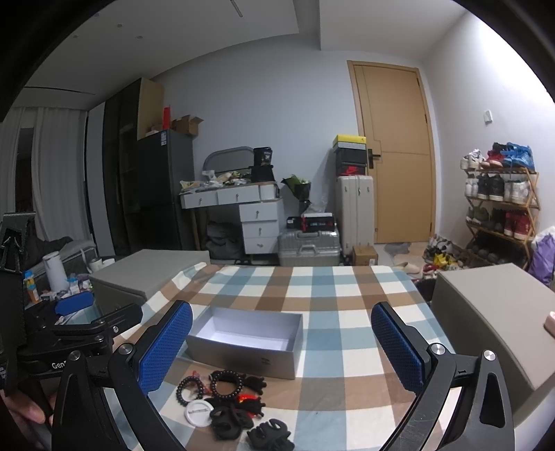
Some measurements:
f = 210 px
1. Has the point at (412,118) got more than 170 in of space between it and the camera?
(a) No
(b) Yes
a
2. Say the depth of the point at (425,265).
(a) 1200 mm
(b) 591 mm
a
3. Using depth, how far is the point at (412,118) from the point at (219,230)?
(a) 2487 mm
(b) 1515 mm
a
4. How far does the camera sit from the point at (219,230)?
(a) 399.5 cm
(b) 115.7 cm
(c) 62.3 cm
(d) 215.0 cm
d
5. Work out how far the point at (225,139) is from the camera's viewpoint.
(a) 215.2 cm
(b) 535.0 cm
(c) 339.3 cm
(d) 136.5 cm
a
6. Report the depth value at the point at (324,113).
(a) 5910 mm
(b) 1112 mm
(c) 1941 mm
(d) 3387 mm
c
